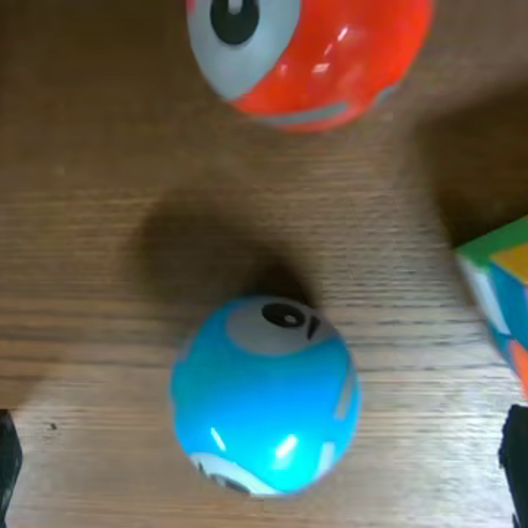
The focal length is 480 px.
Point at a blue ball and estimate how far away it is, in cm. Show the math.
Position in the image: (263, 376)
Edges: (196, 466), (334, 328)
Size in the image = √((334 - 196)² + (466 - 328)²) = 195 px
Physical size ≈ 5.7 cm
Distance from the camera = focal length × physical size / size in the image = 480 × 5.7 / 195 = 14.0 cm
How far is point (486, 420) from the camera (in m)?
0.18
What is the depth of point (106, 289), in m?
0.18
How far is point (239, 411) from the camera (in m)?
0.13
